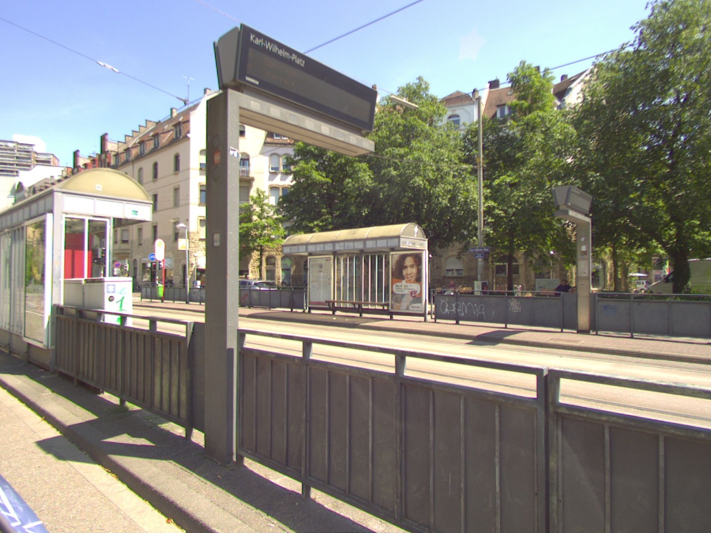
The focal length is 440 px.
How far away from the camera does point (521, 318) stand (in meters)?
11.6

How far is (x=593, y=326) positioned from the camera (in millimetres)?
10501

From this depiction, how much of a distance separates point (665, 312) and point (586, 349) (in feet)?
7.51

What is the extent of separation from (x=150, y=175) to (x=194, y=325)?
4163 centimetres

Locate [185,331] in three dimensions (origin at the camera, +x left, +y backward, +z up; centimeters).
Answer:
(481, -1248, -179)

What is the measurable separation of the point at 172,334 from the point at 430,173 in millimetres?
15349

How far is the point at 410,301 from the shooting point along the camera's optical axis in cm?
1370

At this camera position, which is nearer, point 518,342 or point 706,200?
point 518,342

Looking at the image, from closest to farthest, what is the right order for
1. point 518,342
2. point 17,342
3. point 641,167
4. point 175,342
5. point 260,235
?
point 17,342, point 518,342, point 175,342, point 641,167, point 260,235

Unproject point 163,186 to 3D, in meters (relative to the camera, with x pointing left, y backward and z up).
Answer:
(20.70, -47.52, 8.39)

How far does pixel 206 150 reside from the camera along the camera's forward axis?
10.8 feet

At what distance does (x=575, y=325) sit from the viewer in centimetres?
1073

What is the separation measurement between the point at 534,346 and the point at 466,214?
15009 mm

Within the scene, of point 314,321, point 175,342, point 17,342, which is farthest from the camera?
point 314,321

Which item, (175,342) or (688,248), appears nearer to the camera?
(175,342)

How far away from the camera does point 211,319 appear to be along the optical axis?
1661 cm

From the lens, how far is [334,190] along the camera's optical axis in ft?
104

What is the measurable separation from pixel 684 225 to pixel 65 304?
19.8m

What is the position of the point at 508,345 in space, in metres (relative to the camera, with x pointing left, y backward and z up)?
(-3.27, -9.55, -1.65)

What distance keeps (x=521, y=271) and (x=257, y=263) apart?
2544 centimetres

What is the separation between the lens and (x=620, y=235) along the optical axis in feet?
60.4

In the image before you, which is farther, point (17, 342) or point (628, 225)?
point (628, 225)

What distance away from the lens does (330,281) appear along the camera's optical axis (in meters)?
16.0
